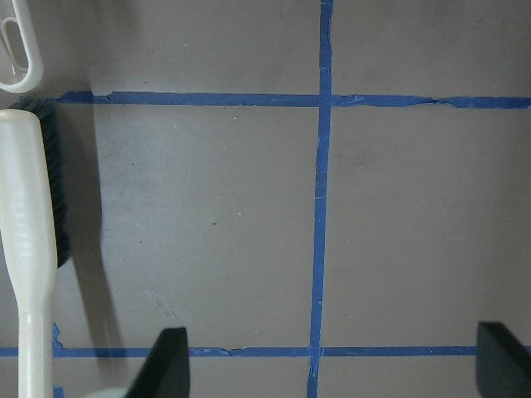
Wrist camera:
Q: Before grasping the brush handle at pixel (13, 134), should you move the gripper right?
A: No.
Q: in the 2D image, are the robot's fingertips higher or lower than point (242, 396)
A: Higher.
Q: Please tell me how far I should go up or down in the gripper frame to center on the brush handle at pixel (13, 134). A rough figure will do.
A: 6 centimetres up.
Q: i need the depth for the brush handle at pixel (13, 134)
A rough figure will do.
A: 34 centimetres.
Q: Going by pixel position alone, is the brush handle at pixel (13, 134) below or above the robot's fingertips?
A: Above.
